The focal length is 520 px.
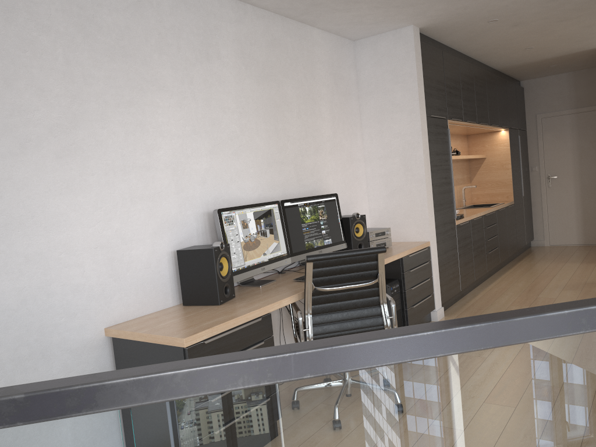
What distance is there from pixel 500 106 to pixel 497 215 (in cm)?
153

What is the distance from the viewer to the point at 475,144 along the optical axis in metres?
7.68

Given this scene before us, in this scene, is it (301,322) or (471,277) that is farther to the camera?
(471,277)

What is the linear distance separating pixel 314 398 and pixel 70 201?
79.8 inches

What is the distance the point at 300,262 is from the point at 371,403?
314 centimetres

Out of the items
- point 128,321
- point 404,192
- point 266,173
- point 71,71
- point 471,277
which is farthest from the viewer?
point 471,277

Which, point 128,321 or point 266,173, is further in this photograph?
point 266,173

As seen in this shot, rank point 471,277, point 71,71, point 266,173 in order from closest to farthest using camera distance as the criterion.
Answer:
point 71,71
point 266,173
point 471,277

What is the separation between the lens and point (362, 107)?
16.3 feet

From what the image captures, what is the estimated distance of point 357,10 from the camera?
4069 mm

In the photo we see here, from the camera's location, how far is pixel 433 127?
16.2 feet

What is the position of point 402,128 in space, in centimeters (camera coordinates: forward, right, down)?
(477, 97, -88)

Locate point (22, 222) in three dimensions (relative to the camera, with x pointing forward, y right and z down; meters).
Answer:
(2.33, -1.24, 0.00)

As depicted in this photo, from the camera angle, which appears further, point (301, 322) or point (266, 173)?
point (266, 173)

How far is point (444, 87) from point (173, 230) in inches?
135

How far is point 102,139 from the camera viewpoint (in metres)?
2.68

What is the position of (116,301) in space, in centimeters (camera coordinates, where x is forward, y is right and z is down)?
(271, -95, 41)

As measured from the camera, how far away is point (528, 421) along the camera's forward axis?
970 millimetres

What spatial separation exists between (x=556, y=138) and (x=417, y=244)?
16.0ft

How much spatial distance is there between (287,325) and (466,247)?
2607 millimetres

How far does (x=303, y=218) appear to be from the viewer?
154 inches

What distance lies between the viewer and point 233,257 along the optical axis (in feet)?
10.4

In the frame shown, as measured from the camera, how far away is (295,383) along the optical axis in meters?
0.89
